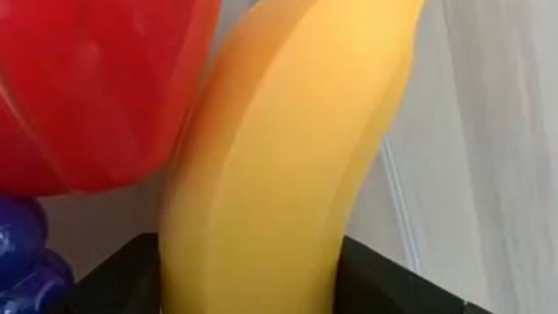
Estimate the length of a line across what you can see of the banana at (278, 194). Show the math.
Actual size ≈ 3.2 cm
Opposite edges: (171, 175), (352, 208)
Size in the image = √((352 − 171)² + (208 − 175)²) = 184 px
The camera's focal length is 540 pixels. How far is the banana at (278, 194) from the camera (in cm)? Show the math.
Depth = focal length × actual size ÷ size in the image = 540 × 3.2 ÷ 184 = 9.4 cm
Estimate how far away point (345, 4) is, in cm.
8.7
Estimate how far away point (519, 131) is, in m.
0.13
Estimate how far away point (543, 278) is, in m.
0.14
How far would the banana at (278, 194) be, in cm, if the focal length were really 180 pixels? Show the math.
Depth = focal length × actual size ÷ size in the image = 180 × 3.2 ÷ 184 = 3.1 cm
